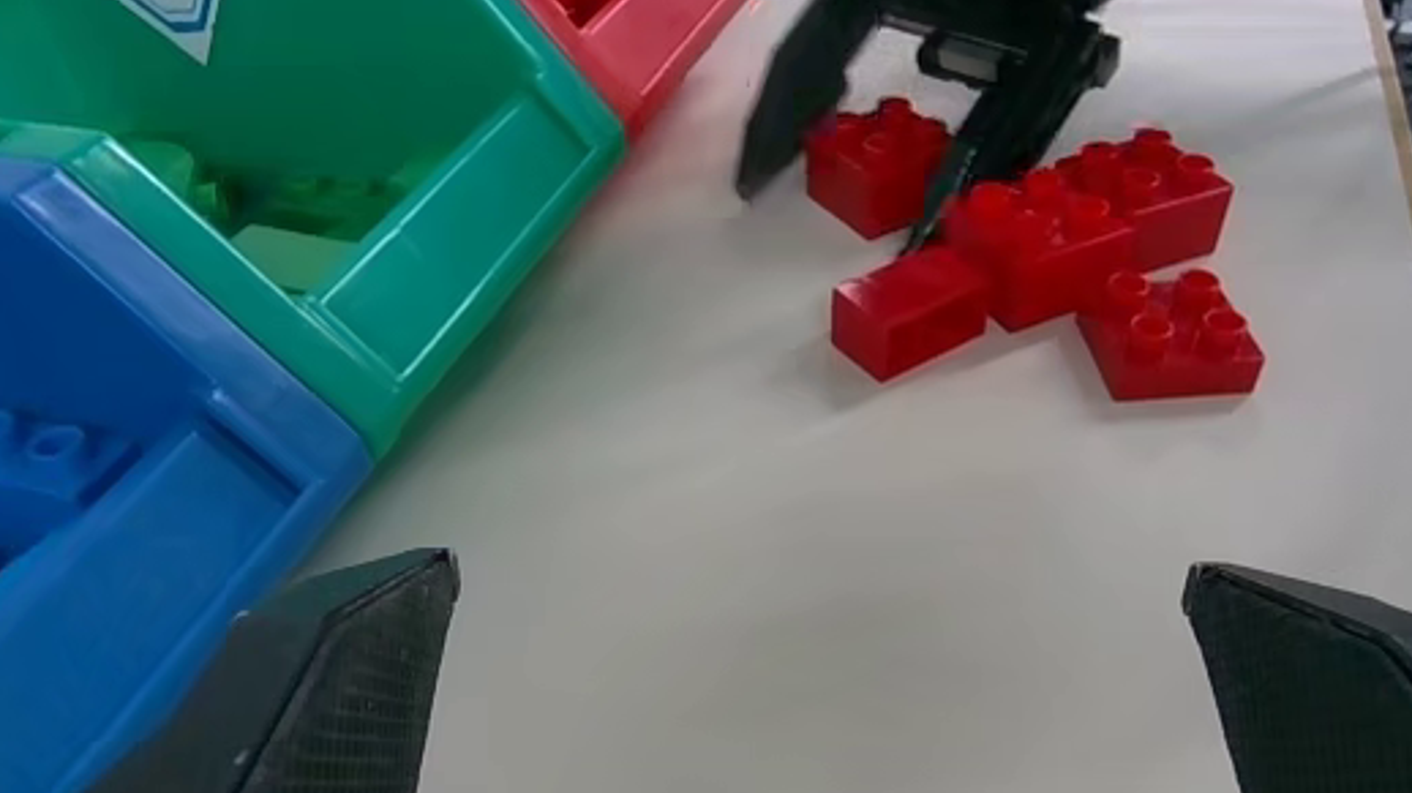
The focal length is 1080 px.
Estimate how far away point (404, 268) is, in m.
0.205
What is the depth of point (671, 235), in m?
0.284
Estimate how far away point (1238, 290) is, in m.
0.250
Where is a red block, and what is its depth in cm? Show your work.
Position in the image: (1165, 339)
Edges: (1087, 339), (1247, 330)
Apparent span = √((1247 - 1087)² + (339 - 330)²) = 160 px
Real span ≈ 3.3 cm
Distance = focal length · real span / apparent span = 1080 · 3.3 / 160 = 22.3 cm
